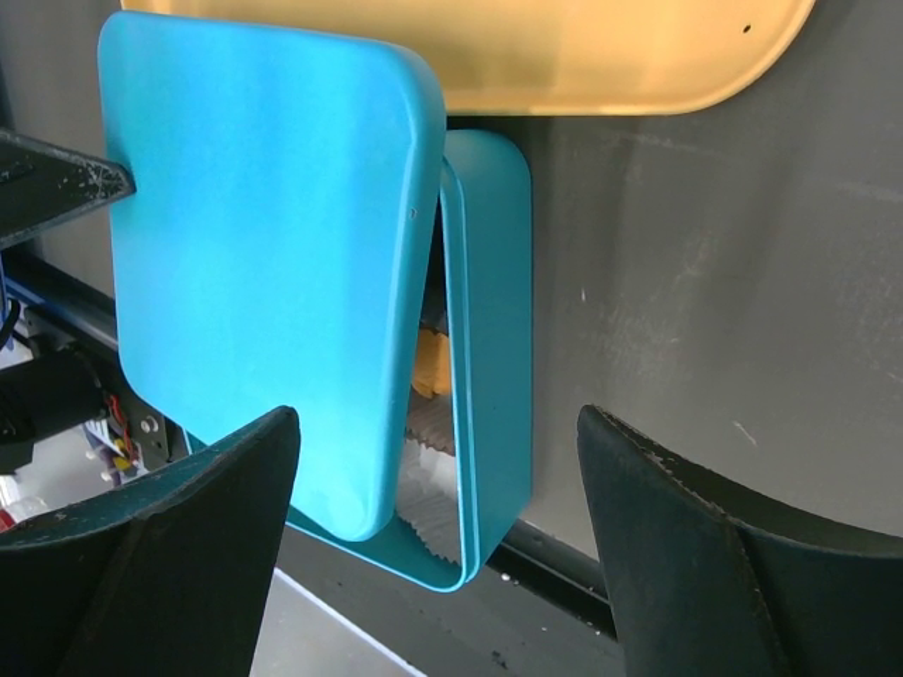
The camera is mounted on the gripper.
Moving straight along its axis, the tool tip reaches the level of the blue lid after 3.7 inches.
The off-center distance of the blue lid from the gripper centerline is 2.2 inches left.
